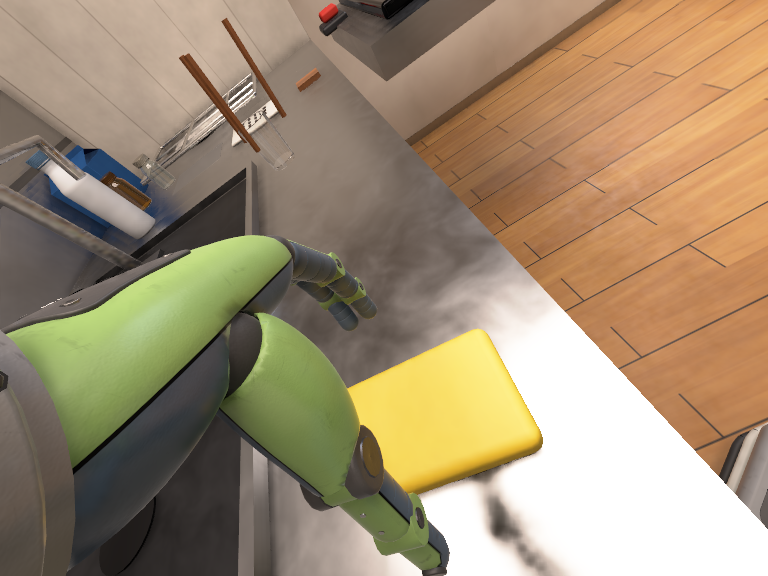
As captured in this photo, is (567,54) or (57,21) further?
(567,54)

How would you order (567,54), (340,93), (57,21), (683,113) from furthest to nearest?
(567,54) > (683,113) > (57,21) > (340,93)

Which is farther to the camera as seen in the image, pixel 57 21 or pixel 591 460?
pixel 57 21

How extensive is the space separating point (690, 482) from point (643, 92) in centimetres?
197.2

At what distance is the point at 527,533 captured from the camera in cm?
16.8

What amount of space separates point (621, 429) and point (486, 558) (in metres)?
0.104

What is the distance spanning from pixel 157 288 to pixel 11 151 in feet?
2.554

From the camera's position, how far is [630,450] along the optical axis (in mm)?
166

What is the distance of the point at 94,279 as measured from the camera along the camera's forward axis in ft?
2.666

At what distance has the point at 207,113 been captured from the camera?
1.205 meters

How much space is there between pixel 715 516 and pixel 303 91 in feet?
3.282

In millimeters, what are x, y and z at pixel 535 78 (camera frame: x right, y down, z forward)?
(935, -1292, 1901)

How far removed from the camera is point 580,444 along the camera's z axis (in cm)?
17.7

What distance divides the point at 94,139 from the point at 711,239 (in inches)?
86.61

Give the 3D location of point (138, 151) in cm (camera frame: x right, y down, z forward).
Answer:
(-97.5, -54.2, 122.4)

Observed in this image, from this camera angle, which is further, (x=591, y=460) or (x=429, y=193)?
(x=429, y=193)

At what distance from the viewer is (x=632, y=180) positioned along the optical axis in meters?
1.245

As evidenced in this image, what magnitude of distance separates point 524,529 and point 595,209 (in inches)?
55.59

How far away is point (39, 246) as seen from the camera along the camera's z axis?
850 millimetres

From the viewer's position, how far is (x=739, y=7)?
1.453m

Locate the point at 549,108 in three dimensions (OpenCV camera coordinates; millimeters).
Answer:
(913, -990, 1699)

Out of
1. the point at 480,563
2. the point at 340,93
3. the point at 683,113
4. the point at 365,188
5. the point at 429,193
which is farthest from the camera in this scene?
the point at 683,113

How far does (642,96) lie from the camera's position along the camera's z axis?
1.444 metres
